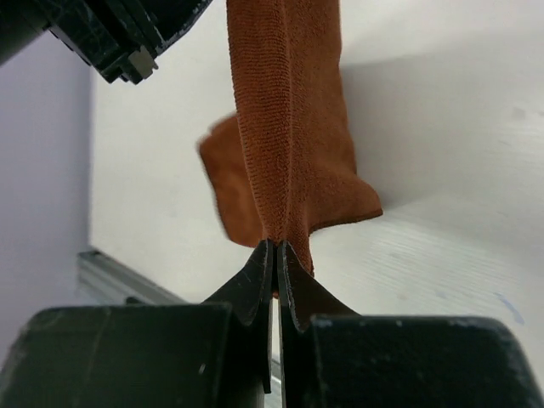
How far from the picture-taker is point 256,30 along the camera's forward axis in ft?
0.432

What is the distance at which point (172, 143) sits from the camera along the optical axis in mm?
458

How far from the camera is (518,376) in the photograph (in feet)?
0.099

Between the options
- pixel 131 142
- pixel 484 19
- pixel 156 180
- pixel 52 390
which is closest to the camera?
pixel 52 390

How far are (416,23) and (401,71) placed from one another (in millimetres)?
36

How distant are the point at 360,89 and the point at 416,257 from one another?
14.9 centimetres

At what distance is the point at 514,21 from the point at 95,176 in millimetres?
632

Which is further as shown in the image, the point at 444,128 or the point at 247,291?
the point at 444,128

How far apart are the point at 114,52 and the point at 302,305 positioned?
0.118 m

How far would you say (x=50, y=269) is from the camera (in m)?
0.627

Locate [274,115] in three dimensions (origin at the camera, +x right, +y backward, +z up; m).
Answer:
(-0.002, -0.136, 0.038)

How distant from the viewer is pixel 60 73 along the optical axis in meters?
0.580

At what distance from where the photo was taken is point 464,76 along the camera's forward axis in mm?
239

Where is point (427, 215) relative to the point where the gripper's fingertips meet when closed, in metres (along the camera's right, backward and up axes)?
(0.118, -0.113, 0.013)

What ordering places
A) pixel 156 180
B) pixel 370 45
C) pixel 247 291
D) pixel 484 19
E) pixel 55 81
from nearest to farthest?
1. pixel 247 291
2. pixel 484 19
3. pixel 370 45
4. pixel 156 180
5. pixel 55 81

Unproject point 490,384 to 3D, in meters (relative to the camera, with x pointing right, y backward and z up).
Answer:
(0.019, -0.029, -0.016)

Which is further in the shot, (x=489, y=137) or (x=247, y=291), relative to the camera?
(x=489, y=137)

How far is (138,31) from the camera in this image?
0.132 meters

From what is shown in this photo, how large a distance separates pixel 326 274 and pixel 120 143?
0.415 metres

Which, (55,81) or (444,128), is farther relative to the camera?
(55,81)

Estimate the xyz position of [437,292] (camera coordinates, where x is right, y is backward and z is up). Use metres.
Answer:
(0.125, -0.262, -0.066)

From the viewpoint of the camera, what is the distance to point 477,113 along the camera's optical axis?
0.236 meters

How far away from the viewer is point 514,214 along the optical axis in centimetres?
22.8

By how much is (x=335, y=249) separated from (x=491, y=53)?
0.635 ft

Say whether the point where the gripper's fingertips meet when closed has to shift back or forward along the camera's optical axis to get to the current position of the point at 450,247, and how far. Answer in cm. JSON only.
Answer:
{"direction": "forward", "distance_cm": 10.5}

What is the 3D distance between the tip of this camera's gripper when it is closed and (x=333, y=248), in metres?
0.176

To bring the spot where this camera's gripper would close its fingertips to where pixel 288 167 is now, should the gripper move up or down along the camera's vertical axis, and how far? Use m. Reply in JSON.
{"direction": "up", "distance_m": 0.035}
